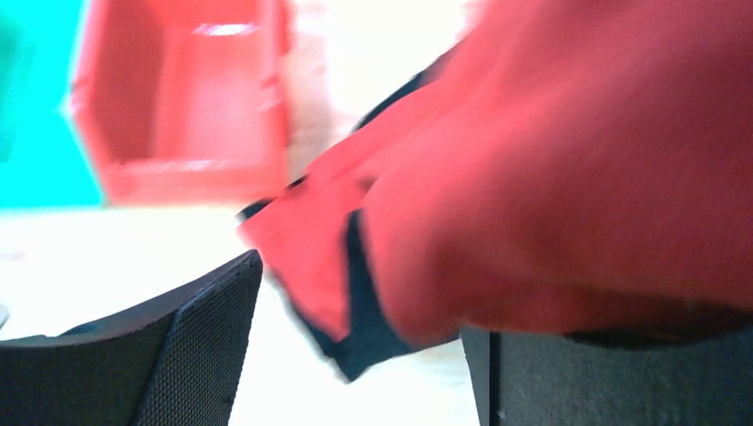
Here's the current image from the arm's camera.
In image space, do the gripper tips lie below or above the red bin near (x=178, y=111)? below
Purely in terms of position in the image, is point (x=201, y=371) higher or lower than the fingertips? lower
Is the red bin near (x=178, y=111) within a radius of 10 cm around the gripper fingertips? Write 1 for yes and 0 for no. 0
